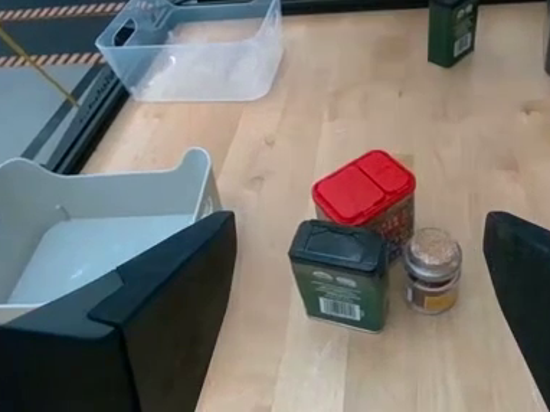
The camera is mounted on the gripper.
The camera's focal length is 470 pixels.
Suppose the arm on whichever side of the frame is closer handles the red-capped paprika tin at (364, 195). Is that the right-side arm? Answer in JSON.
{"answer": "yes"}
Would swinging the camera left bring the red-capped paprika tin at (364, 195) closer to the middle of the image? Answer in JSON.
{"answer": "no"}
